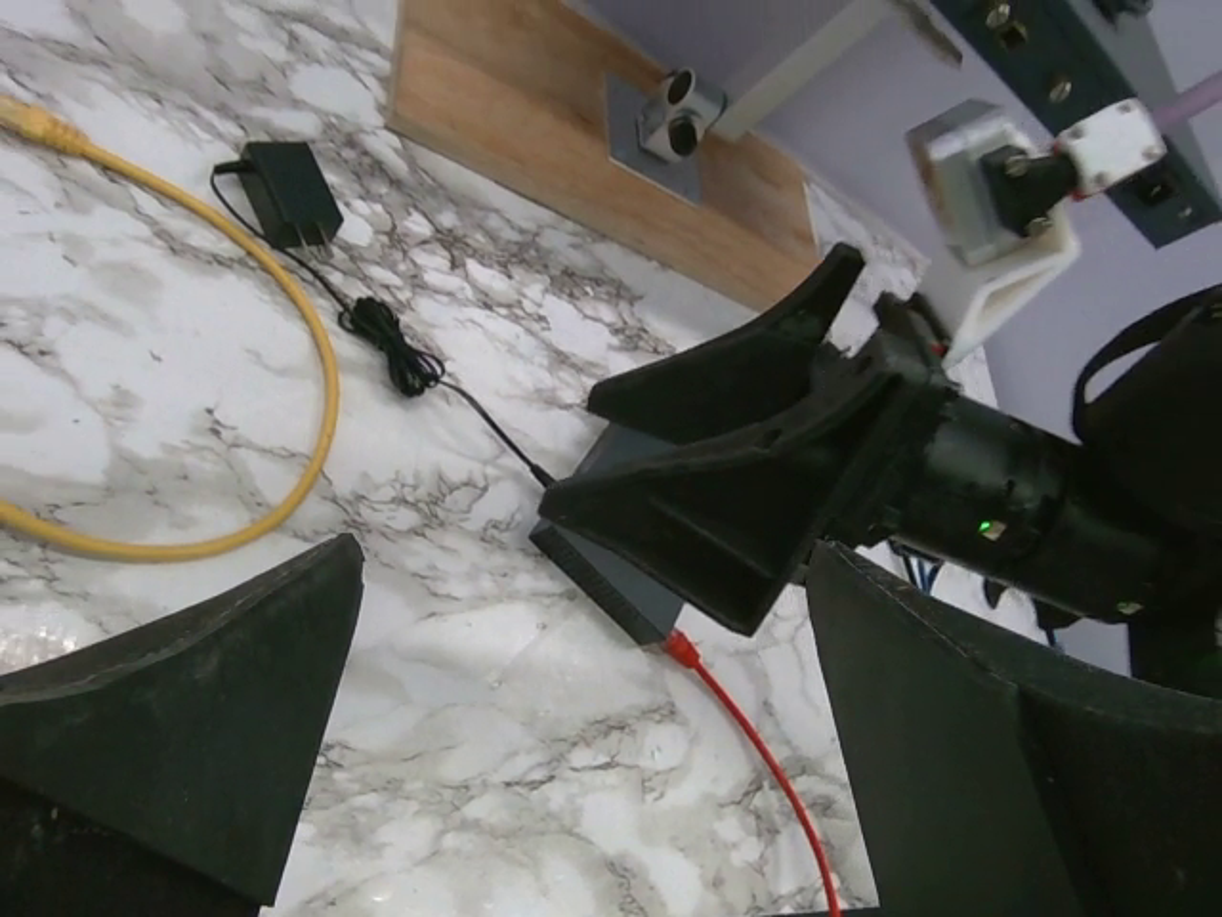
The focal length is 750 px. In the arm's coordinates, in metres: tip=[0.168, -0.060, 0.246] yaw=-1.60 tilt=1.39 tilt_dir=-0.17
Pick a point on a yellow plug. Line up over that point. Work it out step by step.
Yellow plug: at (48, 132)
Where the gripper would land: (263, 710)
Error right in the image ≈ -0.146 m
Error up in the image ≈ 0.239 m
Image right, in the arm's axes = (cos(yaw), sin(yaw)) = (cos(-1.60), sin(-1.60)) = (-0.029, -1.000)
Image up, in the arm's axes = (-sin(yaw), cos(yaw)) = (1.000, -0.029)
Move = error right · image right + error up · image up = -0.146 · (-0.029, -1.000) + 0.239 · (1.000, -0.029) = (0.243, 0.139) m
New position = tip + move = (0.168, -0.060) + (0.243, 0.139) = (0.411, 0.079) m
Distance to move = √(0.243² + 0.139²) = 0.280 m
Already lined up (within 0.02 m)? 0.280 ≥ 0.02, so no
